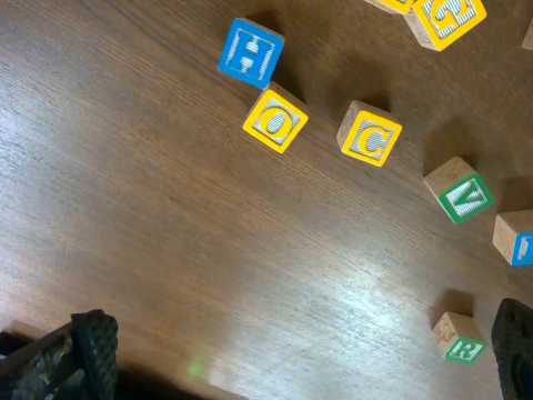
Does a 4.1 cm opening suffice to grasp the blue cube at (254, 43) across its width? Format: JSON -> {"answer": true}
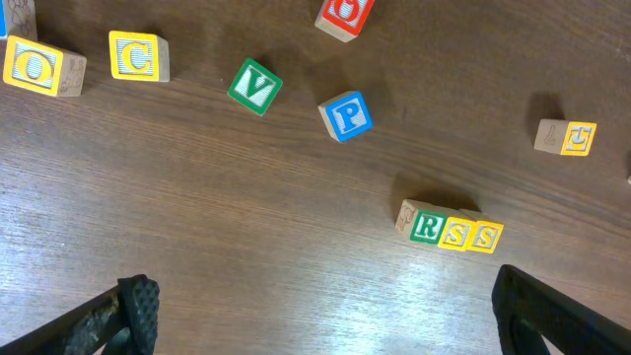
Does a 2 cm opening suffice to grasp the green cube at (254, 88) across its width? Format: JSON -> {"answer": false}
